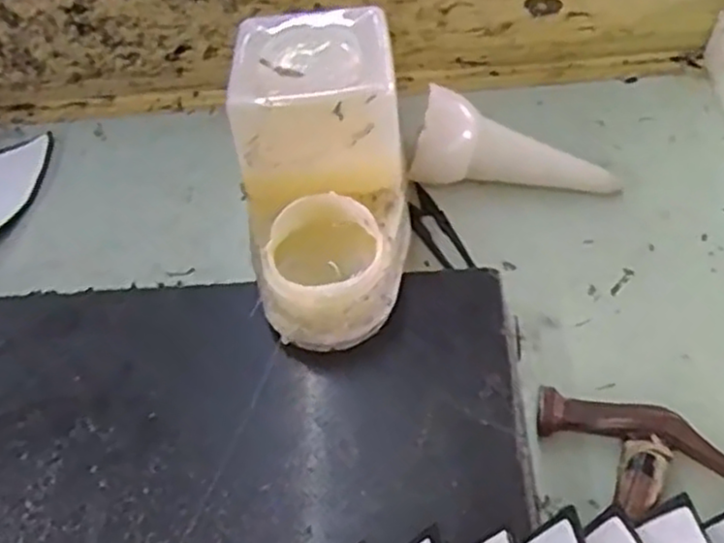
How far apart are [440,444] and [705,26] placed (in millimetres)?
406

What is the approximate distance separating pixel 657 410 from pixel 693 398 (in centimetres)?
4.4

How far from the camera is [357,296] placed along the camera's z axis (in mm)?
433

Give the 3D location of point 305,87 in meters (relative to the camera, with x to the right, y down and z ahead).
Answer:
(-0.034, -0.112, 0.452)

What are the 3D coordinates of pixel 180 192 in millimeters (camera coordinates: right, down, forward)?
(-141, -62, 580)

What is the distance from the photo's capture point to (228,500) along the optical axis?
41.9cm

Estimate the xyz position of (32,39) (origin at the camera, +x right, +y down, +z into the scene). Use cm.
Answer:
(-25.7, -18.1, 58.0)

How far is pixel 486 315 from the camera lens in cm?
46.5

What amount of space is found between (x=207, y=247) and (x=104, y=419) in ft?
0.506

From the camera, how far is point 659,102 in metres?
0.591

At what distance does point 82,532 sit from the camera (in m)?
0.416

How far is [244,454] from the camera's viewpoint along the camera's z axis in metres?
0.432

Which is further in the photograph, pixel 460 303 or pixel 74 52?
pixel 74 52

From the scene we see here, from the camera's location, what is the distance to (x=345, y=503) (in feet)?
1.369

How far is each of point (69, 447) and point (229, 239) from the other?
18.4 centimetres

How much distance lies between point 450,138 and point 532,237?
3.64 inches

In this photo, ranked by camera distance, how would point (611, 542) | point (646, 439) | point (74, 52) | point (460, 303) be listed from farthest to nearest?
point (74, 52) > point (460, 303) > point (646, 439) > point (611, 542)

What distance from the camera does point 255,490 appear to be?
16.64 inches

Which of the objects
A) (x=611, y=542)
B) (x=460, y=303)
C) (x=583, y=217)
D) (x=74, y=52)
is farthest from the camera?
(x=74, y=52)

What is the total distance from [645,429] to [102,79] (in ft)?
1.632

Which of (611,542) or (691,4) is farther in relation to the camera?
(691,4)

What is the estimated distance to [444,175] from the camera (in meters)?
0.536

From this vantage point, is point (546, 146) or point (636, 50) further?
point (636, 50)
